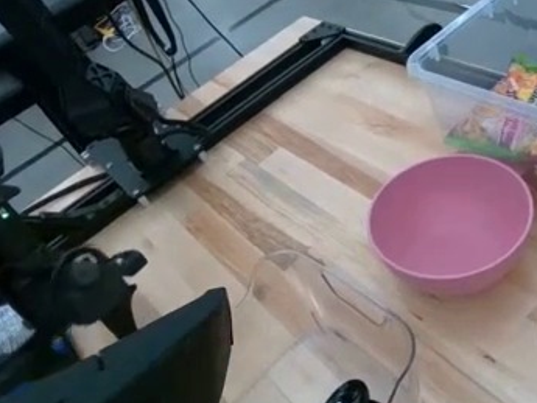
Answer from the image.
Robot self-check: advance 11 in in gripper direction; still short of the pink bowl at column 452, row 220?
a: Yes
b: No
a
Would a move to the left bring the gripper in line with the pink bowl?
a: No
b: Yes
a
